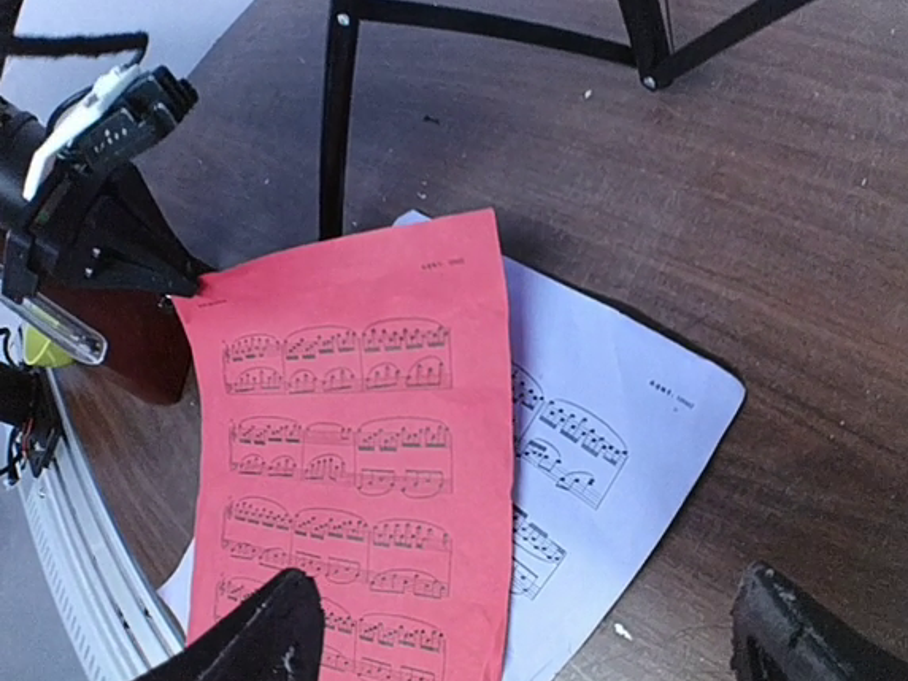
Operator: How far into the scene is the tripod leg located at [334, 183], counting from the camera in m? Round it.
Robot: Roughly 0.25 meters.
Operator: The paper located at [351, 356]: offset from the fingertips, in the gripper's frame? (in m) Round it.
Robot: It's 0.09 meters left, 0.04 meters down and 0.17 meters forward in the gripper's frame.
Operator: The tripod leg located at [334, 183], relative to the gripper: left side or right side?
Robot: The tripod leg located at [334, 183]? left.
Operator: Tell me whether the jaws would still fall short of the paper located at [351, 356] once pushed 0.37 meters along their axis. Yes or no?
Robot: no
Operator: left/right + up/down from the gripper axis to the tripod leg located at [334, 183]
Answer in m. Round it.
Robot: Move 0.09 meters left and 0.05 meters up.
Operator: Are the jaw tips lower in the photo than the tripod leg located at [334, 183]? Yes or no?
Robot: Yes.
